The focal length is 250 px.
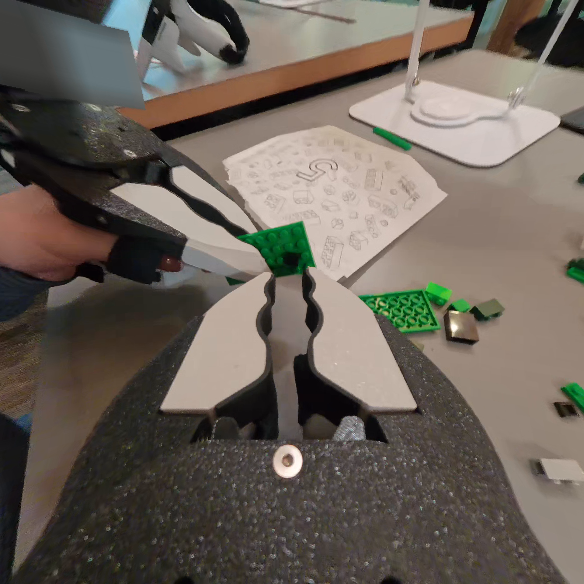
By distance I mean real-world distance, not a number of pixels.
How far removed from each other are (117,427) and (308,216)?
18.4 centimetres

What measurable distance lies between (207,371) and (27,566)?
1.69 inches

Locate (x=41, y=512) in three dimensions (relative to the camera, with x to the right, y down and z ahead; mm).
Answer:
(-133, 117, 131)

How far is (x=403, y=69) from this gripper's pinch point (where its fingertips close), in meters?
0.600

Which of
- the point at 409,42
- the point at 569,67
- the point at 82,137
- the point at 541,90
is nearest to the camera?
the point at 82,137

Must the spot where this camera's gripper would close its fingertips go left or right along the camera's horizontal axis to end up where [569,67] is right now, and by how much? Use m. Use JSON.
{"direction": "right", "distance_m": 1.555}

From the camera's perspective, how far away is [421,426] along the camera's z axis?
0.059m

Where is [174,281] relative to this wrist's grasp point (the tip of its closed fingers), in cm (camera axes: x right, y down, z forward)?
(-7.9, 0.3, 2.2)

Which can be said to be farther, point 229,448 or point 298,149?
point 298,149

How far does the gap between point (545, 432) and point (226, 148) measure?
0.415 meters

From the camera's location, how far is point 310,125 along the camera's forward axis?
0.359 m

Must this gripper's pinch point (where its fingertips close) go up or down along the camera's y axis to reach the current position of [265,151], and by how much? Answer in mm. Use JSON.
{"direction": "up", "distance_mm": 147}

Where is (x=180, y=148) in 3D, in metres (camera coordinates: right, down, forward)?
(-0.161, -0.206, 0.353)

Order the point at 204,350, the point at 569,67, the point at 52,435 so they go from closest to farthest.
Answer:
the point at 204,350 < the point at 52,435 < the point at 569,67

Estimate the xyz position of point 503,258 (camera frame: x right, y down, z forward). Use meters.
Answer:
(0.172, -0.027, 0.199)

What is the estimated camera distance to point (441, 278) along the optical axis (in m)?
0.193

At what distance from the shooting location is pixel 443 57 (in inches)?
18.61

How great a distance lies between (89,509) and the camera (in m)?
0.047

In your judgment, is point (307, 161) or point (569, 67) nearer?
point (307, 161)

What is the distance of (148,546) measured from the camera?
0.040 m

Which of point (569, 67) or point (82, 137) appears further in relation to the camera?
point (569, 67)

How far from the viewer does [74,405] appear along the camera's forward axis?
0.529 feet

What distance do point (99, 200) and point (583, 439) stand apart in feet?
0.877

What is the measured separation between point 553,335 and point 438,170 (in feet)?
0.648

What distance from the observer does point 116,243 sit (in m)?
0.126

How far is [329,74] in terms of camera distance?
40.9 cm

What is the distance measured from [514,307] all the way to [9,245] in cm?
31.2
